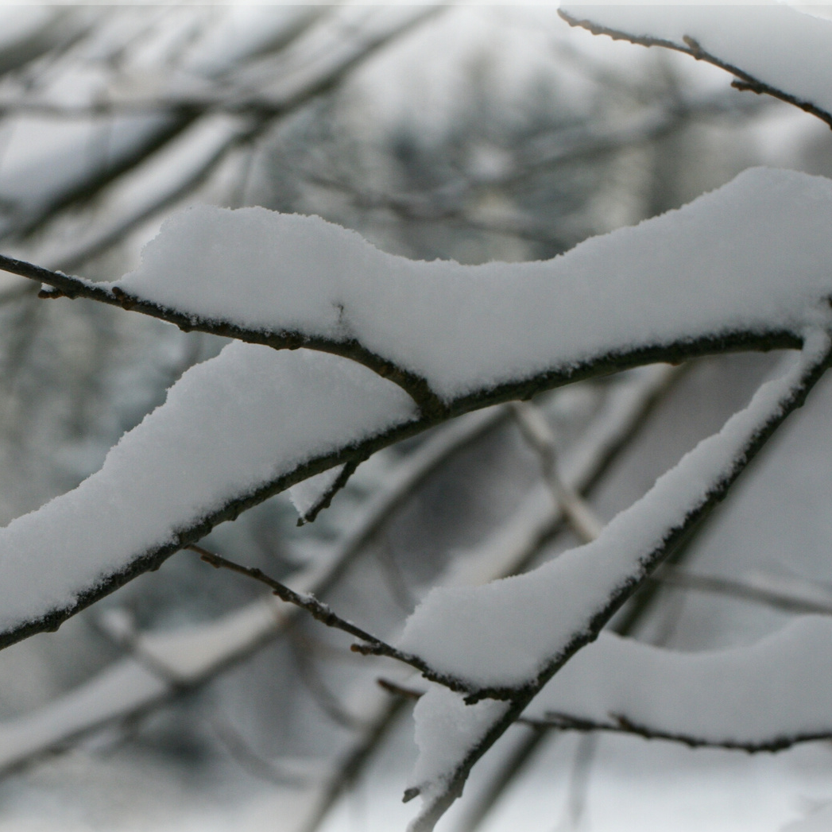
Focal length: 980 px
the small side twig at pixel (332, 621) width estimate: 0.5 centimetres
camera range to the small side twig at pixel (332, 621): 38.6 centimetres
